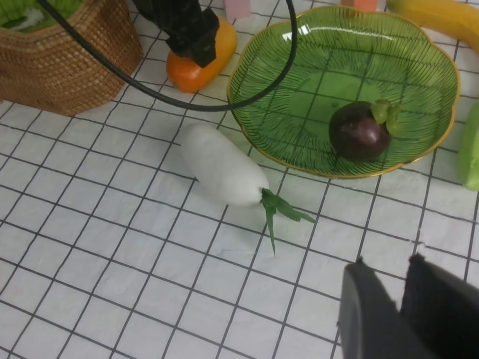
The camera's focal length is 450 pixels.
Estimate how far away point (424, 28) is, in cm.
57.9
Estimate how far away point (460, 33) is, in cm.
55.2
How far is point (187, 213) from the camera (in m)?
0.494
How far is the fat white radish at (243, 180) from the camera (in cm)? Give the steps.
Real size ≈ 5.2 cm
Edge pixels: (224, 202), (258, 165)
Apparent size = √((258 − 224)² + (202 − 165)²) = 50 px
Distance = focal length × real size / apparent size = 450 × 5.2 / 50 = 46.8 cm
